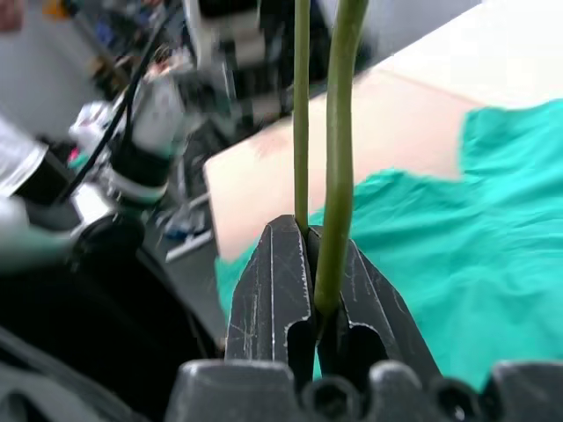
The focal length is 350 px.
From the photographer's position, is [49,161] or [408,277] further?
[49,161]

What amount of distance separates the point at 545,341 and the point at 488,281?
55mm

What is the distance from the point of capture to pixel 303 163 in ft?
0.310

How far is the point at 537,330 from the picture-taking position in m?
0.216

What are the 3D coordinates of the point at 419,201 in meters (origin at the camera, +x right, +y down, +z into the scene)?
(0.140, -0.008, 0.347)

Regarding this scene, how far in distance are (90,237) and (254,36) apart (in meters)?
0.246

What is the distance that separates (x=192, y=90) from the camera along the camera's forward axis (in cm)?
27.3

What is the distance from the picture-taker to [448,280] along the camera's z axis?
280mm

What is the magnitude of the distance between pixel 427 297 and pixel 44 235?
0.337 meters

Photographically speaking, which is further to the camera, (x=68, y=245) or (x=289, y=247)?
(x=68, y=245)

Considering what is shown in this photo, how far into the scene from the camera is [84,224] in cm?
32.7

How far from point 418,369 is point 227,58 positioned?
0.663ft

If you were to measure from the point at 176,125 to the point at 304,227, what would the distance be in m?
0.245

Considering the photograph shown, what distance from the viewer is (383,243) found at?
13.33 inches

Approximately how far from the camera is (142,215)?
13.97 inches

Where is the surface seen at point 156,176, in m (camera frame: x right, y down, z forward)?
(-0.117, -0.032, 0.330)

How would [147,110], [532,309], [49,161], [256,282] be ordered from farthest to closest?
[49,161] → [147,110] → [532,309] → [256,282]

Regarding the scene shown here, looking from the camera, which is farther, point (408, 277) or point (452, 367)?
point (408, 277)

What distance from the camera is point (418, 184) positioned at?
35.6cm

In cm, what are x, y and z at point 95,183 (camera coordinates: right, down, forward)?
(-18.0, -2.6, 33.9)

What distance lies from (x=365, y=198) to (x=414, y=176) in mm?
56

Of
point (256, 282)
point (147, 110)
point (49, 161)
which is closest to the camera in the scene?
point (256, 282)

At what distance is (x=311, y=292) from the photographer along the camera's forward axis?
0.065m
